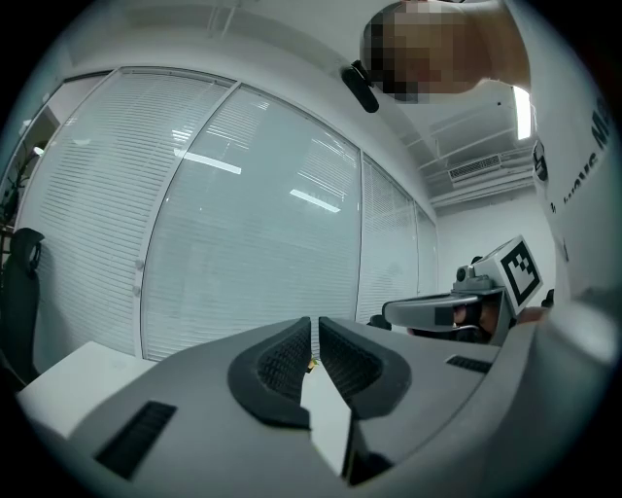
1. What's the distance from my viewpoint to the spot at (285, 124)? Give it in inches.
Its depth is about 29.1 in.
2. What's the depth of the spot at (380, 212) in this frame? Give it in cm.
Close to 111.7 cm.
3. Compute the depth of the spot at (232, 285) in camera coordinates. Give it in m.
About 0.530 m from the camera.
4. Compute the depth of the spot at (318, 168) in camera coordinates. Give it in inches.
Its depth is about 32.5 in.
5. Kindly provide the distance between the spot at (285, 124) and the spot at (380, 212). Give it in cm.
That's roughly 94.6 cm.
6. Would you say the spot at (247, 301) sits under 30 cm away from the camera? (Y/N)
N
